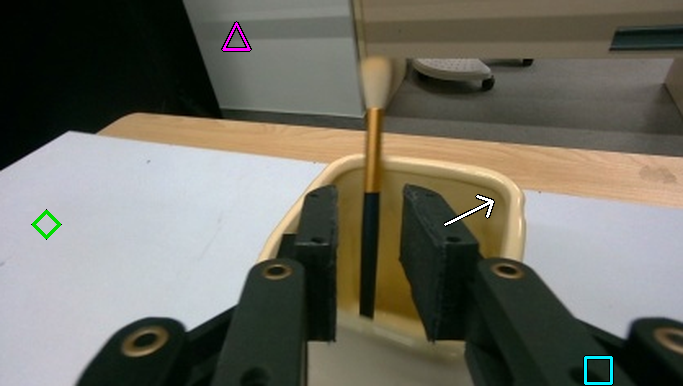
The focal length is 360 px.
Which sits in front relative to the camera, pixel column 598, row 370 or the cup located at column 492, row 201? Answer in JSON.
{"answer": "pixel column 598, row 370"}
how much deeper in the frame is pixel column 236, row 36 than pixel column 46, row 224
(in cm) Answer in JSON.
{"answer_cm": 111}
